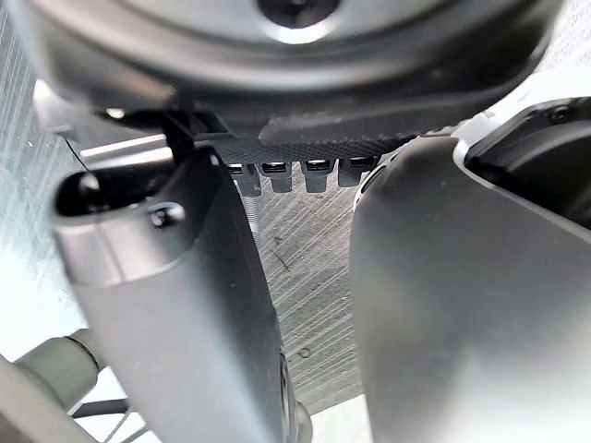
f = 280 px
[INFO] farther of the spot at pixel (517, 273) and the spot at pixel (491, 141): spot at pixel (491, 141)
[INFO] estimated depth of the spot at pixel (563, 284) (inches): 2.7
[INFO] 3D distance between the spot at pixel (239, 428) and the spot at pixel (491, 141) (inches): 6.5
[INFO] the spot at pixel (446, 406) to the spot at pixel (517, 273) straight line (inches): 1.6
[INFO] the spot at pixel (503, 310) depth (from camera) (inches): 2.8
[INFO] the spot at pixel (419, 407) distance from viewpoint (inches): 2.9
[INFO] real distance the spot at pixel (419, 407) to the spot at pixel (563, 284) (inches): 1.9
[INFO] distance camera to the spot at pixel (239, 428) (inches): 2.5
